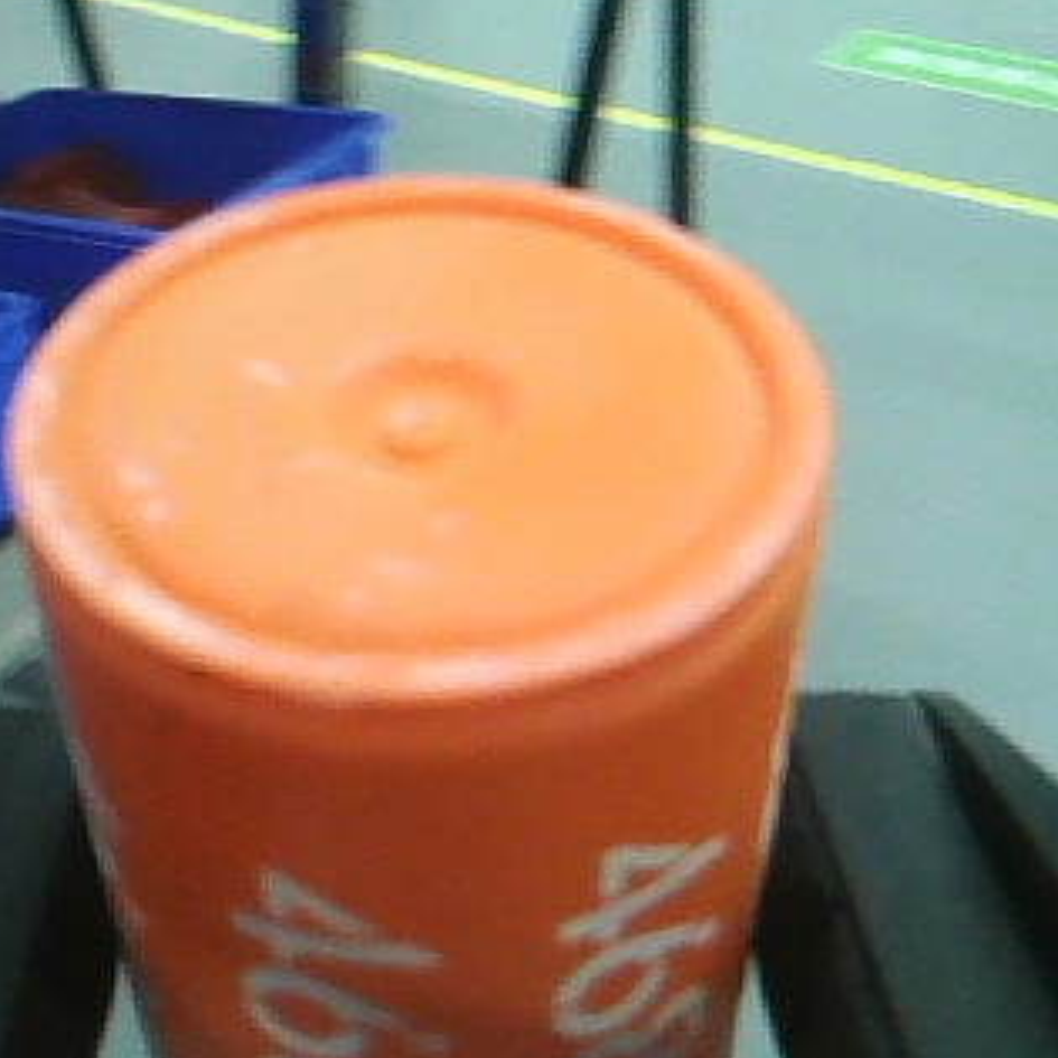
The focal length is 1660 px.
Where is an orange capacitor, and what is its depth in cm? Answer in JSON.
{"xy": [418, 582], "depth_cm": 8.0}
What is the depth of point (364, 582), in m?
0.080
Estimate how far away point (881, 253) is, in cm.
240.0
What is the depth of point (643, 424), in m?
0.089
